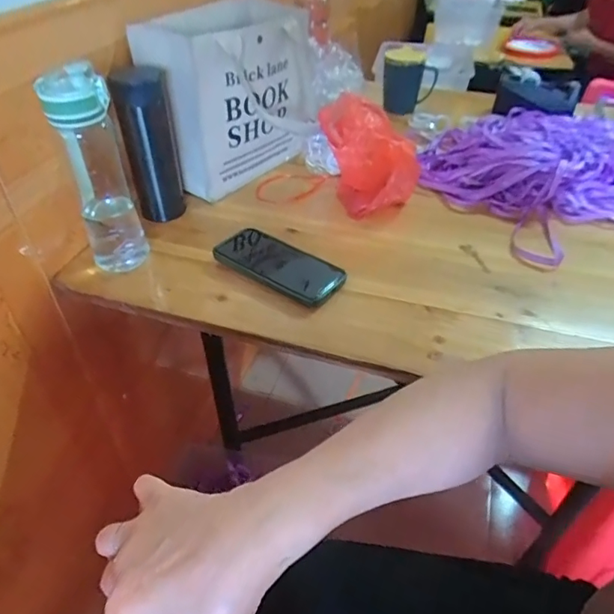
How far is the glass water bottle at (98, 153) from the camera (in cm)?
57.6
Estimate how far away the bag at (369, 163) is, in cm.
71.4
